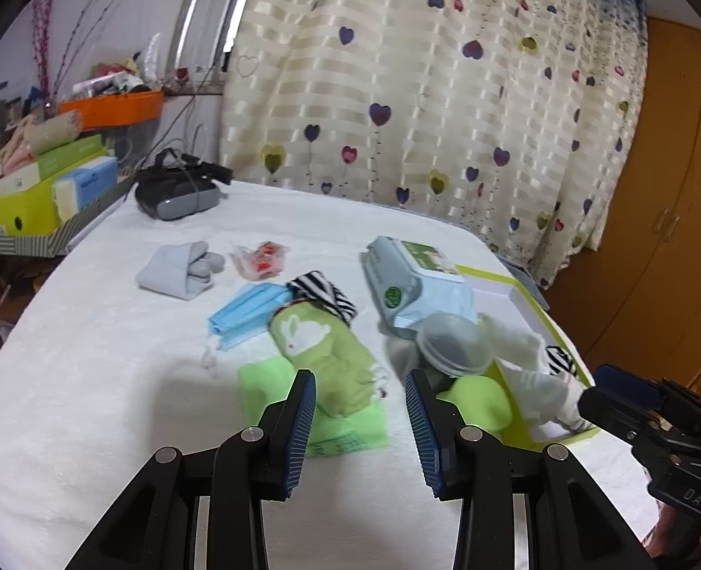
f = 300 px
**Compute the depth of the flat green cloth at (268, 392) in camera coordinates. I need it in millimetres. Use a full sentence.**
Looking through the camera, the flat green cloth at (268, 392) is about 213 mm away.

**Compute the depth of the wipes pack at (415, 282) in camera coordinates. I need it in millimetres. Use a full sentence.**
Looking through the camera, the wipes pack at (415, 282) is about 290 mm away.

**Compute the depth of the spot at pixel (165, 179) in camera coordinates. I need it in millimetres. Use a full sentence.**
Looking through the camera, the spot at pixel (165, 179) is about 369 mm away.

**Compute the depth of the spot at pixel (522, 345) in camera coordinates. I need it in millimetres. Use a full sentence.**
Looking through the camera, the spot at pixel (522, 345) is about 246 mm away.

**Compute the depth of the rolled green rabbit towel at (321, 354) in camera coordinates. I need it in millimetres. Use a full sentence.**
Looking through the camera, the rolled green rabbit towel at (321, 354) is about 229 mm away.

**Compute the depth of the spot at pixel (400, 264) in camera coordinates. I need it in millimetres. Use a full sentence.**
Looking through the camera, the spot at pixel (400, 264) is about 318 mm away.

